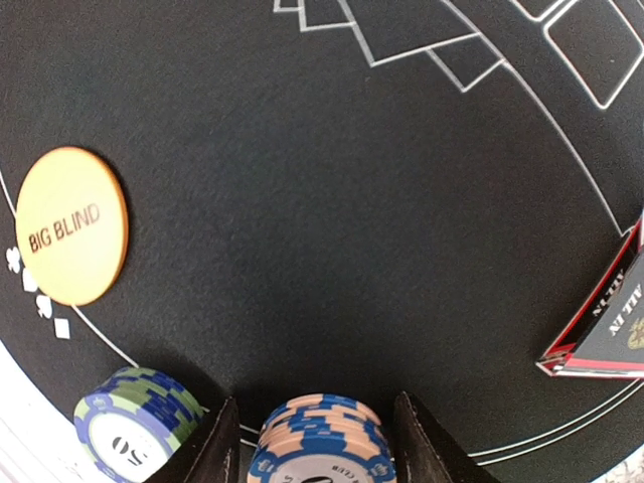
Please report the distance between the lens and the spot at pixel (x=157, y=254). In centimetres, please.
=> About 9.1 cm
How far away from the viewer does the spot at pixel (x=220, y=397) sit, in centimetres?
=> About 9.5 cm
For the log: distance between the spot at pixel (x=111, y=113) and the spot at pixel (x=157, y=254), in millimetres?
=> About 45 mm
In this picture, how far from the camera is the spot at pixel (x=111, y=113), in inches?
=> About 3.4 in
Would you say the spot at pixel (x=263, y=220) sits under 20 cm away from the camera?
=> Yes
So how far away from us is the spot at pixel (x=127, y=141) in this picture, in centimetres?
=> About 8.8 cm
